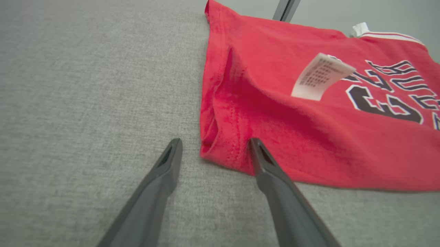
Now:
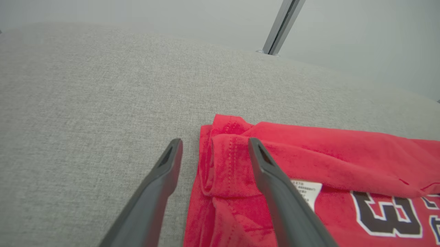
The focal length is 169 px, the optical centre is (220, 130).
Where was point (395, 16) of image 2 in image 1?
out of view
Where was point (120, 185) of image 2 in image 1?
[109, 120]
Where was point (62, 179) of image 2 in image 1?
[44, 113]
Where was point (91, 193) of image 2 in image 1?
[76, 127]
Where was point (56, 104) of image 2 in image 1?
[45, 47]
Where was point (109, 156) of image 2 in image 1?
[98, 94]
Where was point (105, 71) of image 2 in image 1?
[99, 20]
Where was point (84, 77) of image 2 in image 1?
[76, 25]
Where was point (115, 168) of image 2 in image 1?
[104, 104]
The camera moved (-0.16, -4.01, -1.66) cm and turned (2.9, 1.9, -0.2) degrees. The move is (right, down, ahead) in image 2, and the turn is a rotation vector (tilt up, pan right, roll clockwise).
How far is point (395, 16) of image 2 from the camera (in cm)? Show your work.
In image 1: out of view, so can't triangulate
Estimated depth ≈ 53.9 cm
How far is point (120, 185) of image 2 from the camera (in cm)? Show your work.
In image 1: (109, 120)
Lens distortion: small
With the camera's turn undone = (109, 120) rotated by (-2.9, -1.9, 0.2) degrees = (101, 128)
Disparity in y = 128 - 185 = -57 px
Pixels from centre = 128 - 130 = -2 px
Depth = (focal length · move down - pixels from centre · move ahead) / disparity = (169 · (-4.01) - (-2) · (-1.66)) / (-57) = (-677.69 - 3.32) / (-57) = -681.01 / (-57) = 11.9 cm
